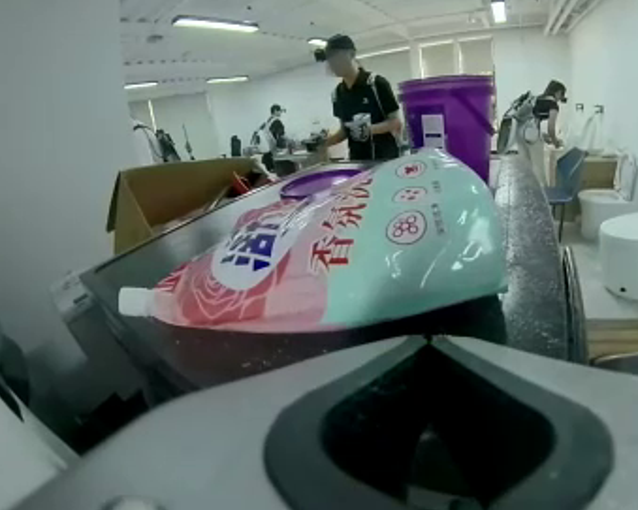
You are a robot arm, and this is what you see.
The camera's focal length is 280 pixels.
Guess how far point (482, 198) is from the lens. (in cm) Roughly 13.8 centimetres.
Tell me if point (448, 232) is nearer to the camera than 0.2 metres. Yep.
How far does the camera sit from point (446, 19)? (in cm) Maybe 307.0 centimetres.
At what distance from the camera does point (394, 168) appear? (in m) Its depth is about 0.200 metres.
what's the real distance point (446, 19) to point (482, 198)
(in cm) I'd say 488.6 centimetres.
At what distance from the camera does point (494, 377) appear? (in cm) Point (494, 377) sits about 6.8 centimetres away.
